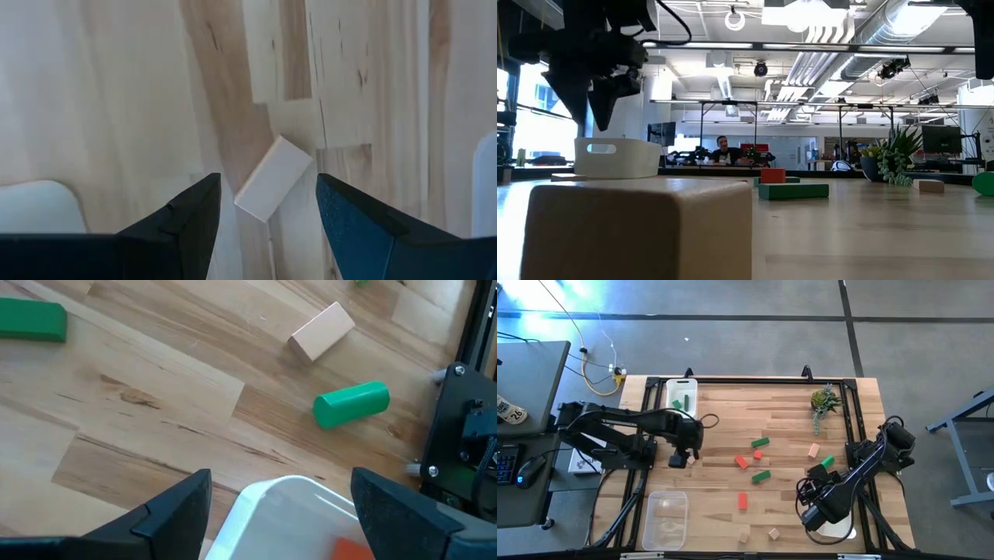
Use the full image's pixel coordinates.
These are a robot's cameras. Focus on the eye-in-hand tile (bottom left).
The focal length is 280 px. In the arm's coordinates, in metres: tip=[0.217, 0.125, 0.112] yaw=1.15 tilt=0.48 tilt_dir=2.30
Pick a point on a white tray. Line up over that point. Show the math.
White tray: at (274, 509)
Going straight down, the gripper lands at: (240, 464)
Gap right in the picture ≈ 0.030 m
Gap up in the picture ≈ -0.038 m
Picture right, in the arm's axes = (cos(yaw), sin(yaw)) = (cos(1.15), sin(1.15)) = (0.408, 0.913)
Picture up, in the arm's axes = (-sin(yaw), cos(yaw)) = (-0.913, 0.408)
Move = gap right × picture right + gap up × picture up = 0.030 × (0.408, 0.913) + (-0.038) × (-0.913, 0.408) = (0.047, 0.012) m
Target = tip + move = (0.217, 0.125) + (0.047, 0.012) = (0.264, 0.137) m
Distance to move = √(0.047² + 0.012²) = 0.049 m
Already lined up (within 0.02 m)? 0.049 ≥ 0.02, so no
